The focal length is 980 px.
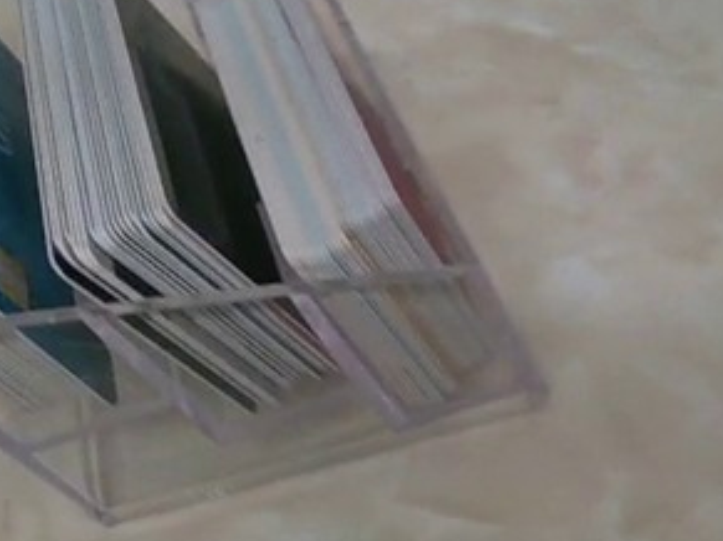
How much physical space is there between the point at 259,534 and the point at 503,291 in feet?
0.27

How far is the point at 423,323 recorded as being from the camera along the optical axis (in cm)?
18.2

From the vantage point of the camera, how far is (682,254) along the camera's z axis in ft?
0.77

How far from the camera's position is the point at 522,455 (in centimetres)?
19.7

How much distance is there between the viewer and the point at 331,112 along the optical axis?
0.18m

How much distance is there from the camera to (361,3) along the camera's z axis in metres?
0.32

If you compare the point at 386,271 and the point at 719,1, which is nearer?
the point at 386,271

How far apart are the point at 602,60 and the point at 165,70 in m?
0.15

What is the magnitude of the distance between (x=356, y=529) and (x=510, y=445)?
0.04 m

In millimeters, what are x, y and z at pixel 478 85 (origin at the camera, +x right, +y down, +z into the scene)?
(34, -53, 286)

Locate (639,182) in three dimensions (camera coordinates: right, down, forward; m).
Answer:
(0.072, -0.023, 0.254)

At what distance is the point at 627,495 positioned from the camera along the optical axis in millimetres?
190

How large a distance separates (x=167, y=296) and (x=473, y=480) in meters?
0.07

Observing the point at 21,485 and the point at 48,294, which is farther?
the point at 21,485

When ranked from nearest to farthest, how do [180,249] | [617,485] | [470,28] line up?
[180,249]
[617,485]
[470,28]

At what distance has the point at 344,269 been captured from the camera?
0.545 feet

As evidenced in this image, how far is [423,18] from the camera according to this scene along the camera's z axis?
312mm
